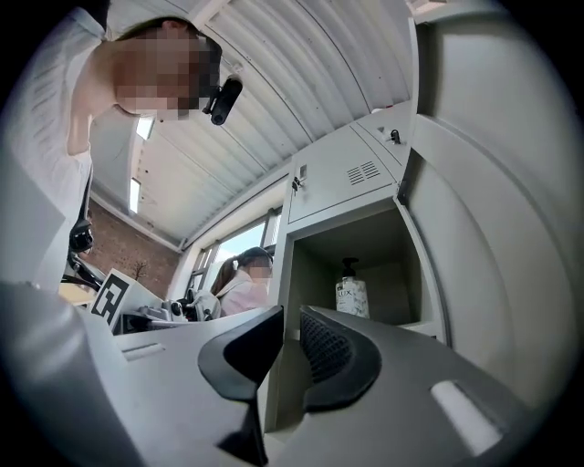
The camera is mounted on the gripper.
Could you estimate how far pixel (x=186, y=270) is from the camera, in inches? 110.3 inches or so.
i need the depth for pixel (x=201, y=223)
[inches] 99.0 inches, roughly.
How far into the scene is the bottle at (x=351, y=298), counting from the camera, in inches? Approximately 10.6 inches.
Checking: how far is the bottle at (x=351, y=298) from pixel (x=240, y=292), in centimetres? Around 43.8 centimetres, point to point.
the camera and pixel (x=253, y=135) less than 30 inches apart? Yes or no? No
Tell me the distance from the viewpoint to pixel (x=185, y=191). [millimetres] About 1849 millimetres.
